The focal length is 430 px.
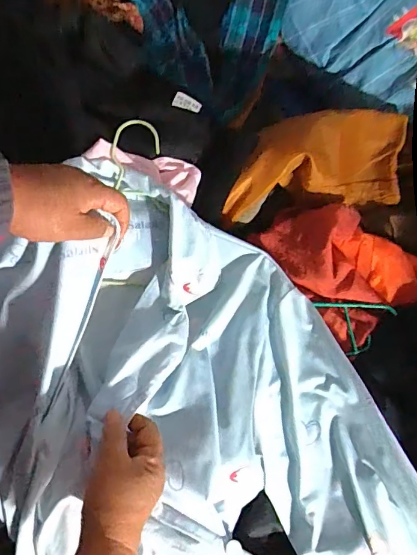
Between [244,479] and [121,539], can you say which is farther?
[244,479]

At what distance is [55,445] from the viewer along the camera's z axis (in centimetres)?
43.9

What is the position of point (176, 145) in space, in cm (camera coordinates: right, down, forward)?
(-4.0, -16.8, 55.2)

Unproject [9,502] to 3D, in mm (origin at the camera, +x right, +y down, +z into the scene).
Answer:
(-209, 238, 452)

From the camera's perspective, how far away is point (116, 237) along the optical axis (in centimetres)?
43.5

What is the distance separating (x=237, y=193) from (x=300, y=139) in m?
0.101

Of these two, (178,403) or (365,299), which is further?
(365,299)

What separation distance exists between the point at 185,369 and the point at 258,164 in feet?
0.862

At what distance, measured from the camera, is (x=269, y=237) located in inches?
22.11

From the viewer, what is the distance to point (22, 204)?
0.341 m

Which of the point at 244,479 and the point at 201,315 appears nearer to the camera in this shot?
the point at 244,479

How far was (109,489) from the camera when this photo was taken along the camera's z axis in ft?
1.204

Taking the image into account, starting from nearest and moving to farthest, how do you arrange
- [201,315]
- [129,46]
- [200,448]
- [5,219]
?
1. [5,219]
2. [200,448]
3. [201,315]
4. [129,46]

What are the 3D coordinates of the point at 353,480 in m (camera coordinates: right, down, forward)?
(0.162, 0.227, 0.484)

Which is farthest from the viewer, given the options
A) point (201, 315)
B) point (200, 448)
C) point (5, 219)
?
point (201, 315)

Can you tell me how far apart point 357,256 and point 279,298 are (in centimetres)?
11.8

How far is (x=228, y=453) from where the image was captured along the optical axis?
0.452 metres

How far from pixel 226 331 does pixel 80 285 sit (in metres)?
0.181

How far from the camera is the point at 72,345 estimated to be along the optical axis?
1.466 feet

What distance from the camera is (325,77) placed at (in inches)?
25.34

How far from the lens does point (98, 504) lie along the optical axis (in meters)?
0.360

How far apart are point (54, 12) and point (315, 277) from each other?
491 millimetres

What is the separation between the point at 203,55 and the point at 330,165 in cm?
27.1
